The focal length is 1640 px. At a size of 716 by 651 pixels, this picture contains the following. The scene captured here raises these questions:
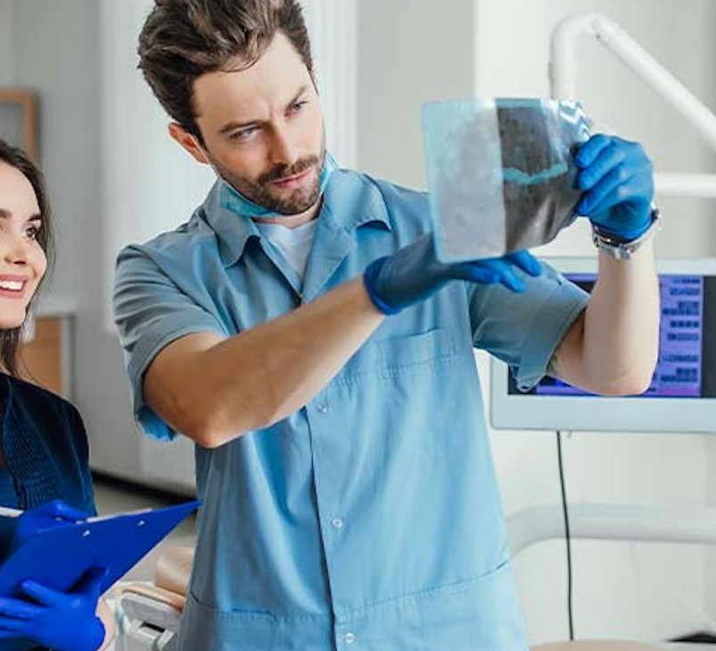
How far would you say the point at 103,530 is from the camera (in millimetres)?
1381

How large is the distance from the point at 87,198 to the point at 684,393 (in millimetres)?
4055

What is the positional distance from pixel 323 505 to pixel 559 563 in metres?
2.34

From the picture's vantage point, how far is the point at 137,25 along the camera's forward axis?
5.45 m

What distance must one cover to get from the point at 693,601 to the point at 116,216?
99.9 inches

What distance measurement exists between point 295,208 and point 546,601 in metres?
2.37

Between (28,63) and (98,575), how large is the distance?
217 inches

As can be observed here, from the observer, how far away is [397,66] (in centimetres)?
345

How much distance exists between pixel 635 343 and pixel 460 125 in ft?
0.95

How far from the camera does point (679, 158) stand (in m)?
3.83

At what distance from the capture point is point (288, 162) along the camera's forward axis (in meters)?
1.40

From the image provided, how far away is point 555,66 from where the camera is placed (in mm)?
2571

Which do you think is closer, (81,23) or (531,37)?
(531,37)

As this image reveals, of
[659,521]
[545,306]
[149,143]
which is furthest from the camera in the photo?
[149,143]

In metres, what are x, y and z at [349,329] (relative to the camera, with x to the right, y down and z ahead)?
(-0.01, 0.00, 1.24)

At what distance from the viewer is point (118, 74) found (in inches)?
219

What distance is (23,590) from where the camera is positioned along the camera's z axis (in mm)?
1439

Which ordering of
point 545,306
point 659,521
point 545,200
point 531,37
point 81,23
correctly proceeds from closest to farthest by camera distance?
point 545,200 → point 545,306 → point 659,521 → point 531,37 → point 81,23

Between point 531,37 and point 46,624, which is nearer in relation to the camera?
point 46,624

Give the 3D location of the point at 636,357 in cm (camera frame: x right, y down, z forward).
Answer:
(23, 3, 137)

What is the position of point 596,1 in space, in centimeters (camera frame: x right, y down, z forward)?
(51, -70, 358)

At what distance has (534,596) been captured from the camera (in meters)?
3.62

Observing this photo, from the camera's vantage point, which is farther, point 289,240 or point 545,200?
point 289,240
